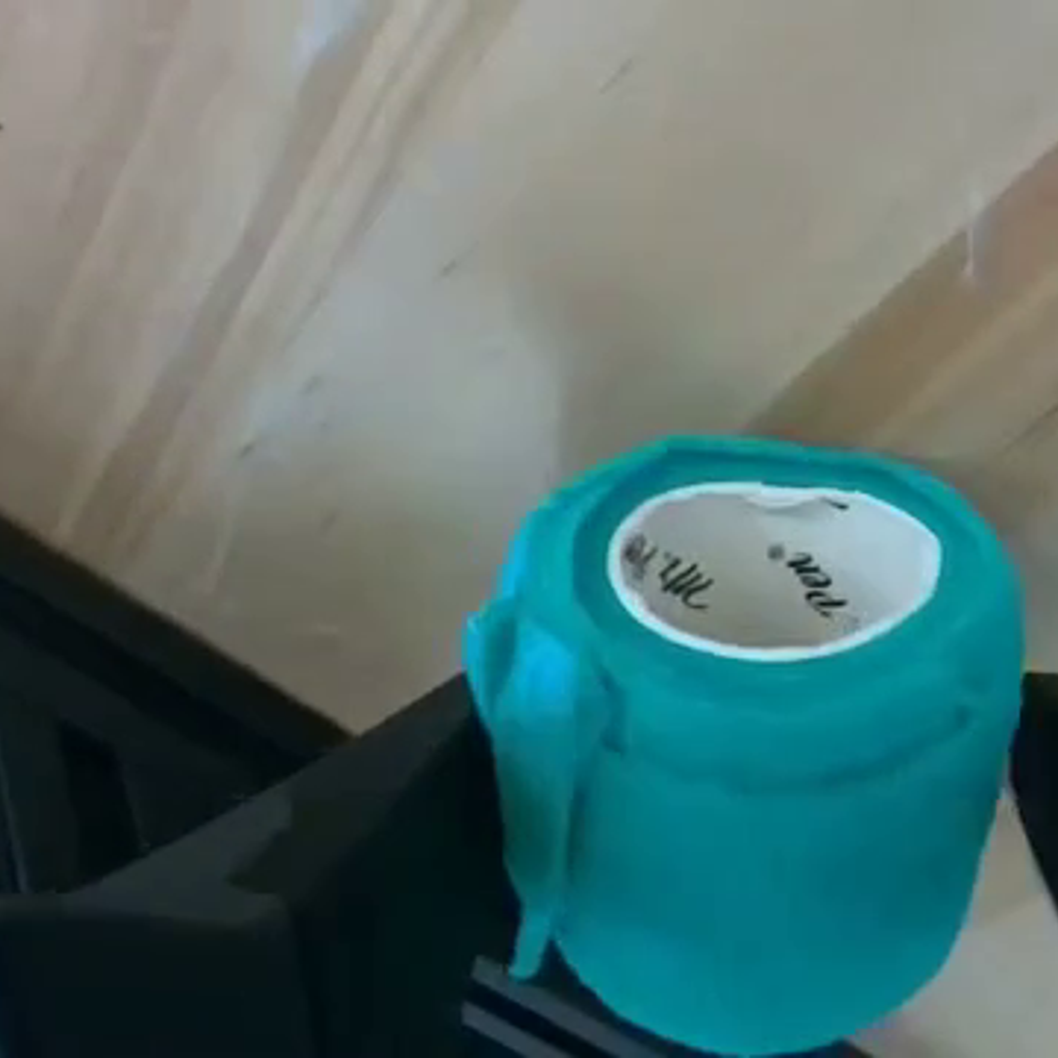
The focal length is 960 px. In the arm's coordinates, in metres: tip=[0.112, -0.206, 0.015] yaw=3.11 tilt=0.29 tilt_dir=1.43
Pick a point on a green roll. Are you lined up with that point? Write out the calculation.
Green roll: pixel (739, 733)
Spot straight below the gripper: (763, 708)
Error right in the picture ≈ -0.005 m
Error up in the picture ≈ 0.025 m (as if seen from straight overhead; perspective puts the point's pixel below the landing spot)
Picture right, in the arm's axes = (cos(yaw), sin(yaw)) = (cos(3.11), sin(3.11)) = (-1.000, 0.032)
Picture up, in the arm's axes = (-sin(yaw), cos(yaw)) = (-0.032, -1.000)
Move = error right · picture right + error up · picture up = -0.005 · (-1.000, 0.032) + 0.025 · (-0.032, -1.000) = (0.004, -0.025) m
New position = tip + move = (0.112, -0.206) + (0.004, -0.025) = (0.116, -0.231) m
Length of the move = √(0.004² + (-0.025)²) = 0.025 m
Lined up (within 0.02 m)? 0.025 ≥ 0.02, so no
